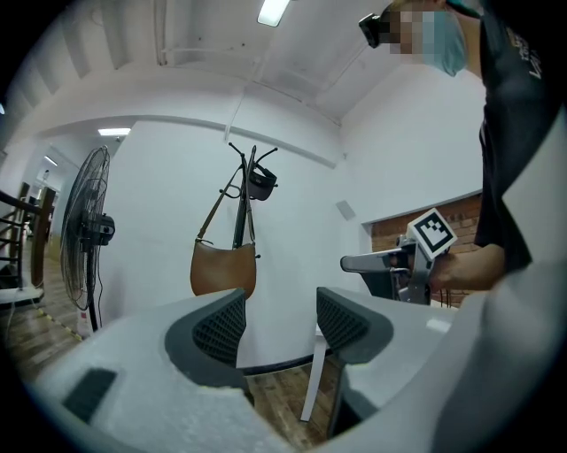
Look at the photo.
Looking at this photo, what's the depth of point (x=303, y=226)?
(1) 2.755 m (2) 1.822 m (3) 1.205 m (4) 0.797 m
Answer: (3) 1.205 m
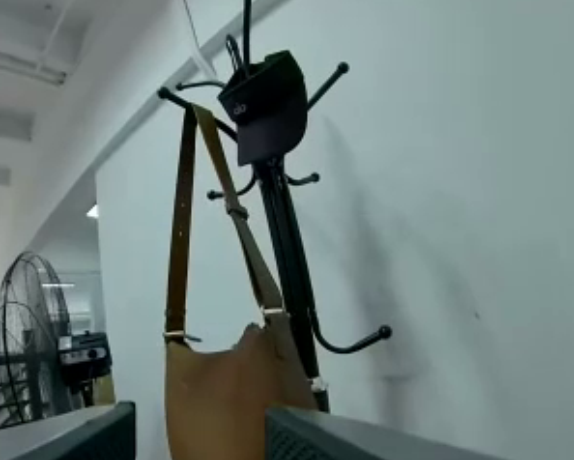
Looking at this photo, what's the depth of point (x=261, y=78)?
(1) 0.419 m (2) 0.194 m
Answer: (1) 0.419 m
